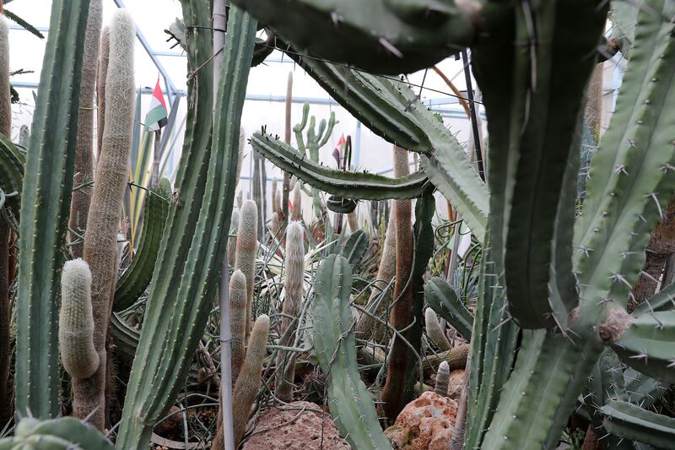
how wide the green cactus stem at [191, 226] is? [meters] roughly 0.11 metres
